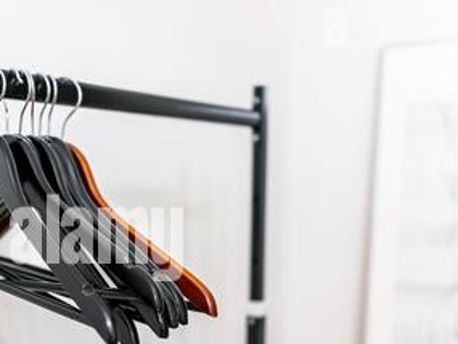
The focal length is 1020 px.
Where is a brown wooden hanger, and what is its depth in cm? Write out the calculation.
Pixel: (148, 245)
Edges: (68, 143), (216, 315)
Size in the image = √((216 - 68)² + (315 - 143)²) = 227 px
True size ≈ 25.4 cm
Depth = focal length × true size / size in the image = 1020 × 25.4 / 227 = 114.1 cm
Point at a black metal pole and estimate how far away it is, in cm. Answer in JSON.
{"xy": [257, 303], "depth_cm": 163.8}
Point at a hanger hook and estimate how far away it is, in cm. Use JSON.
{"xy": [0, 98], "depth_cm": 116.8}
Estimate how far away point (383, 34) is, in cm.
199.3
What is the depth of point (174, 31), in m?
1.840
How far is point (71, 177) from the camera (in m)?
1.173
